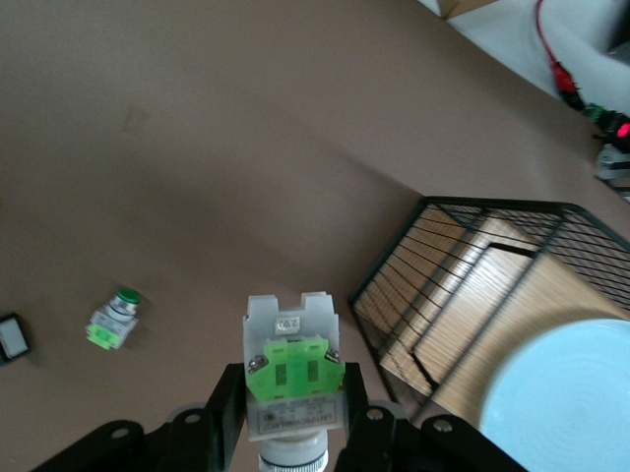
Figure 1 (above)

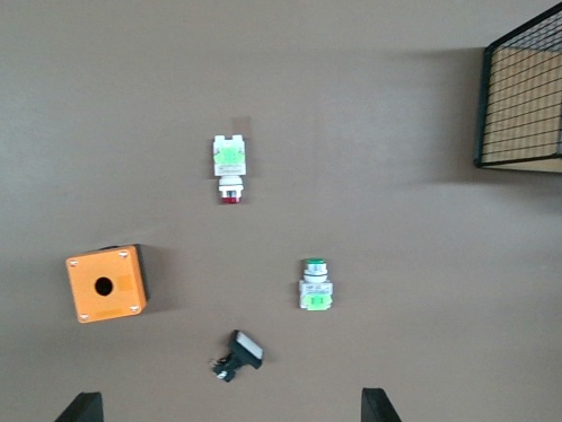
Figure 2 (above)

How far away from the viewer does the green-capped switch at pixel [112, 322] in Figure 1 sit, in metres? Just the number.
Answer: 0.420
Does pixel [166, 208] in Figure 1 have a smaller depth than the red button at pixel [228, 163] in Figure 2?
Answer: yes
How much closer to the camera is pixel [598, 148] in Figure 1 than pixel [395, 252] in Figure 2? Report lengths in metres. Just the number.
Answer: 0.140
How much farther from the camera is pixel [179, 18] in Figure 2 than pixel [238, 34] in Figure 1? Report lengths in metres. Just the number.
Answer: 0.130
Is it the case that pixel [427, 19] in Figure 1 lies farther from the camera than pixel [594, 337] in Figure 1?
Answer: yes
